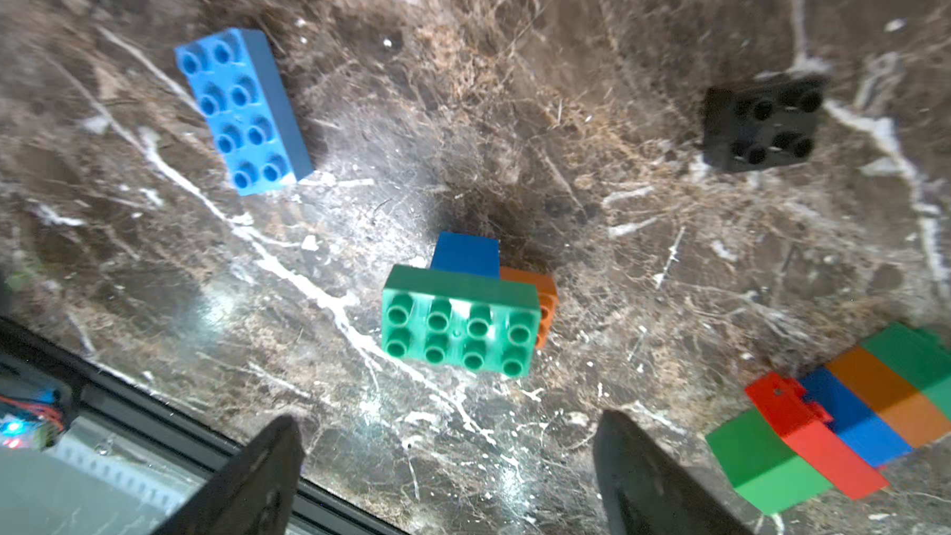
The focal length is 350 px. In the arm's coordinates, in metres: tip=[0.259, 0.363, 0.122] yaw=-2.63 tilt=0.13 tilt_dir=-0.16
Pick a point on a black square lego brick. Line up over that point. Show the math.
Black square lego brick: at (759, 116)
Going straight down, the gripper lands at: (465, 317)
Offset right in the image ≈ 0.111 m
Offset up in the image ≈ 0.069 m
Image right, in the arm's axes = (cos(yaw), sin(yaw)) = (cos(-2.63), sin(-2.63)) = (-0.872, -0.490)
Image up, in the arm's axes = (-sin(yaw), cos(yaw)) = (0.490, -0.872)
Move = offset right * image right + offset up * image up = 0.111 * (-0.872, -0.490) + 0.069 * (0.490, -0.872) = (-0.063, -0.115) m
Goal = tip + move = (0.259, 0.363) + (-0.063, -0.115) = (0.196, 0.248) m
Length of the move = sqrt((-0.063)^2 + (-0.115)^2) = 0.131 m
Already lined up (within 0.02 m)? 0.131 >= 0.02, so no
